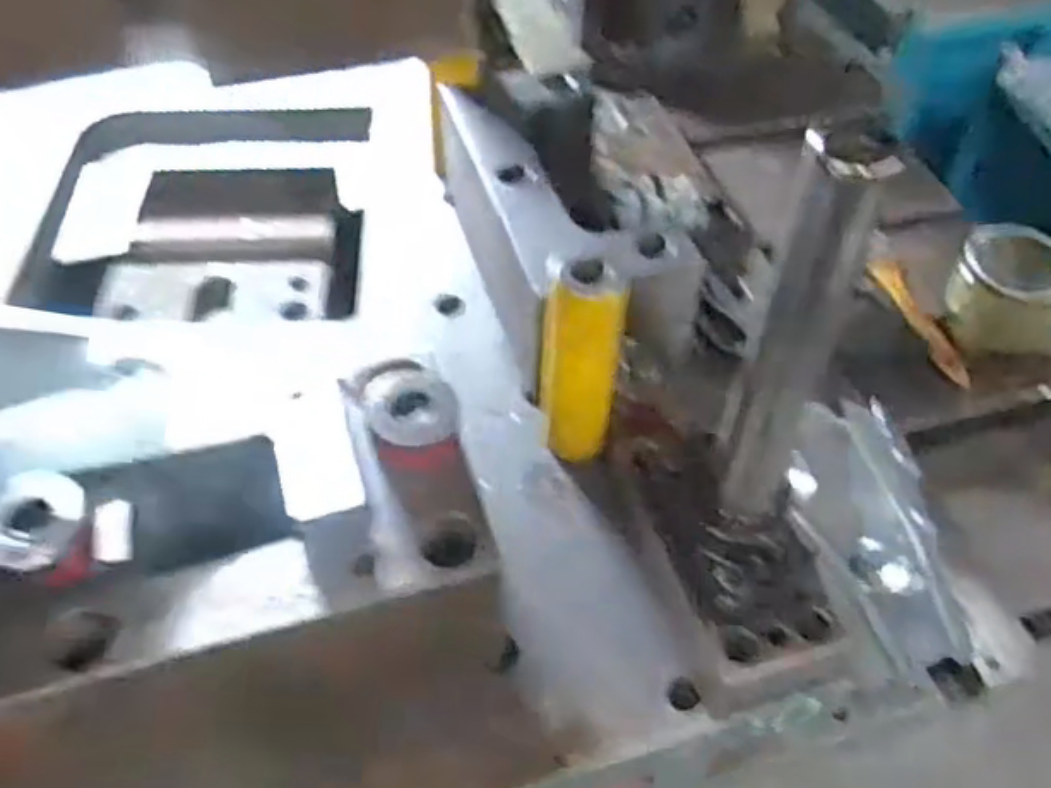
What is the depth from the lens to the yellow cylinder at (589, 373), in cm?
55.8
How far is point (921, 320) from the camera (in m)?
0.777
